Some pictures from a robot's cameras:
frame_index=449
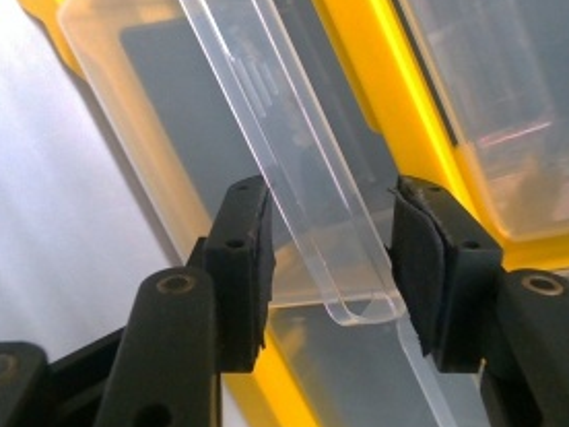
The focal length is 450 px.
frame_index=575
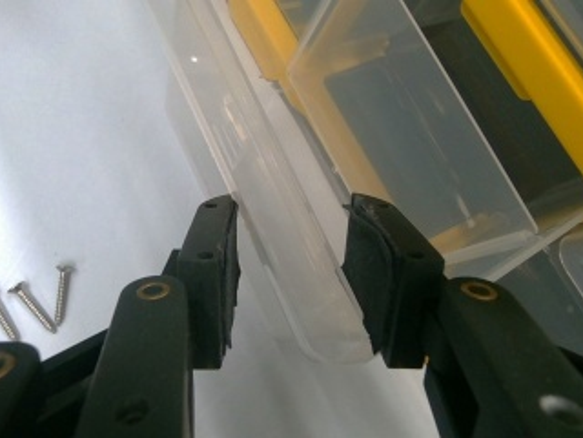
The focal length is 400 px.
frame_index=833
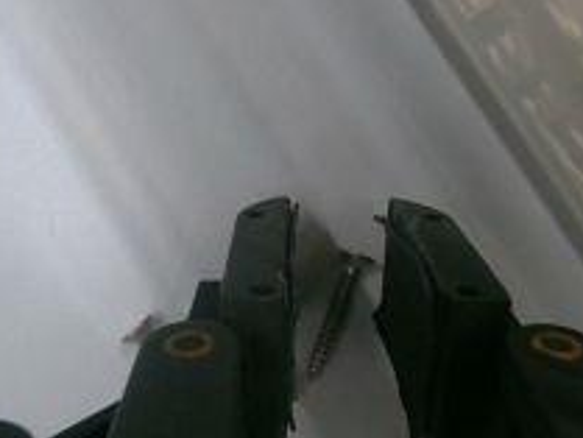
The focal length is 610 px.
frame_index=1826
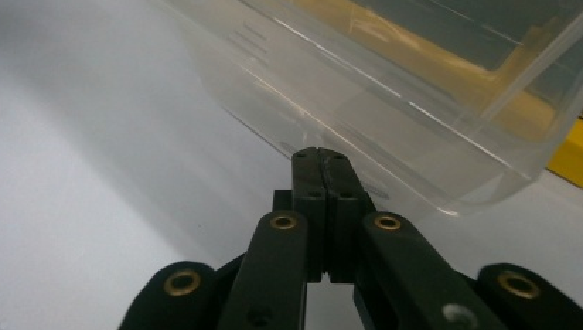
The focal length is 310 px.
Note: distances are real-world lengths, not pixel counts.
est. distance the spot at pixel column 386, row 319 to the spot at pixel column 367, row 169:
9.9 cm.
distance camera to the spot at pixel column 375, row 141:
16.4 cm.
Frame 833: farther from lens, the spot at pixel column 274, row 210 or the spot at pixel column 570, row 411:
The spot at pixel column 274, row 210.
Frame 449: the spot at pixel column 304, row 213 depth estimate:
10.1 cm.
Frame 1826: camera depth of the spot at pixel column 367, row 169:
15.5 cm.
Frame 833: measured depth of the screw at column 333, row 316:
11.0 cm.
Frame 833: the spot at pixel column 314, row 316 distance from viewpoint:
11.0 cm.
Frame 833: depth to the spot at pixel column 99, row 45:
11.4 cm.
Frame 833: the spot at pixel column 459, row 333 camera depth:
7.2 cm.
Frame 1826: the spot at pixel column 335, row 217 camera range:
7.8 cm.
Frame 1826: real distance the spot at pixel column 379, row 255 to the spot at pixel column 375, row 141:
10.9 cm.
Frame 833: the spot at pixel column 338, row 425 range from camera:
10.8 cm.
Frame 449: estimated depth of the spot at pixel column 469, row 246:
7.5 cm.
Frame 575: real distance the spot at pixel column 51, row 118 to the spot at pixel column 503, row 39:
18.6 cm.
